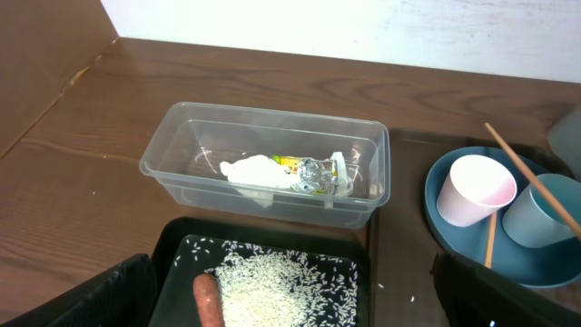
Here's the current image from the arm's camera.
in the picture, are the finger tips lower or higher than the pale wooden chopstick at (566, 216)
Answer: lower
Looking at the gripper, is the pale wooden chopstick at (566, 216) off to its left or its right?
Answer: right
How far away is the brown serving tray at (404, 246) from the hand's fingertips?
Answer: 353 mm
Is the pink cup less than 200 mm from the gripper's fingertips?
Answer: no
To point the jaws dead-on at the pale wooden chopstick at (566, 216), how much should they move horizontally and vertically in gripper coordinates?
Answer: 305 mm right and 124 mm down
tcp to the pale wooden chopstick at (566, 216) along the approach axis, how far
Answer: 197 mm
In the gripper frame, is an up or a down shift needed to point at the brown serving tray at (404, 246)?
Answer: down
